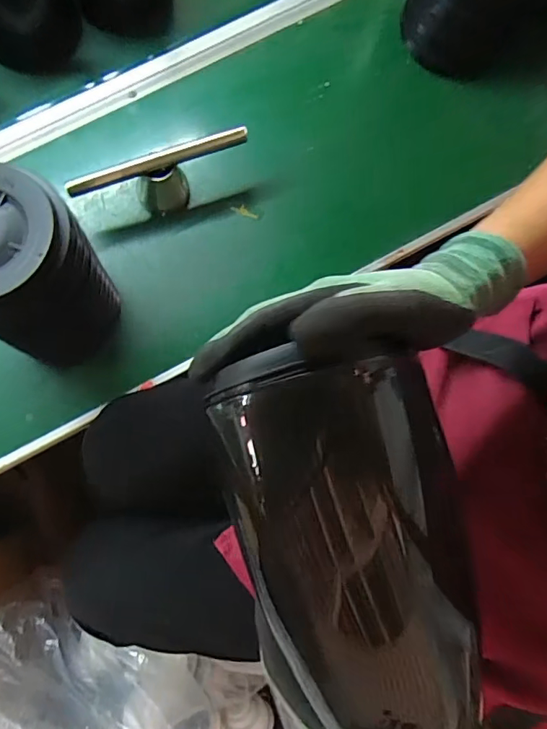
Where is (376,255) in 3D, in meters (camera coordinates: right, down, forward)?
(0.112, -0.130, 0.567)

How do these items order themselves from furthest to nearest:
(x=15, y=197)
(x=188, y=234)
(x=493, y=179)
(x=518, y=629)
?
(x=493, y=179)
(x=188, y=234)
(x=518, y=629)
(x=15, y=197)

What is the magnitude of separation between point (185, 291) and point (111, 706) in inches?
19.22

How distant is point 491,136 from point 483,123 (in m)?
0.02

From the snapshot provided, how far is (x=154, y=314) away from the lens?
529mm

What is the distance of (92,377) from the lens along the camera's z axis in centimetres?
50.8

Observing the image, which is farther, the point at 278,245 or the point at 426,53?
the point at 426,53

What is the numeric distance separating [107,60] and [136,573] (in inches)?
24.67

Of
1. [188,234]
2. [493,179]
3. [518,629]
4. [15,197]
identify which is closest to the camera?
[15,197]

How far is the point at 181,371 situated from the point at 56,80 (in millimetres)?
430

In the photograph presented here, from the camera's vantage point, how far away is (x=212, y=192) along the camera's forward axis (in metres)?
0.56

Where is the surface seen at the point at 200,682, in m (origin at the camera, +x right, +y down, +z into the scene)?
(-0.098, 0.391, 0.598)

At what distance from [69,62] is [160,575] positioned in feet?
2.06

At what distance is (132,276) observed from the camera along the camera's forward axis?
1.749 ft

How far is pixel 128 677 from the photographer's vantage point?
1.899 feet

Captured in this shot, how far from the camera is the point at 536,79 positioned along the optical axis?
0.64 m

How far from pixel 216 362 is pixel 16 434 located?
328 mm

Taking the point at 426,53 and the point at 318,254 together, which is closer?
the point at 318,254

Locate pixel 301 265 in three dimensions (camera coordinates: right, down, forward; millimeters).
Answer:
(26, -116, 553)

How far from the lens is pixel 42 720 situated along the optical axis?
0.50 metres

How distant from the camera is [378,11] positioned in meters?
0.64

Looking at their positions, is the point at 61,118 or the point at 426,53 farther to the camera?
the point at 426,53

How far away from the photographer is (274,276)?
21.61 inches
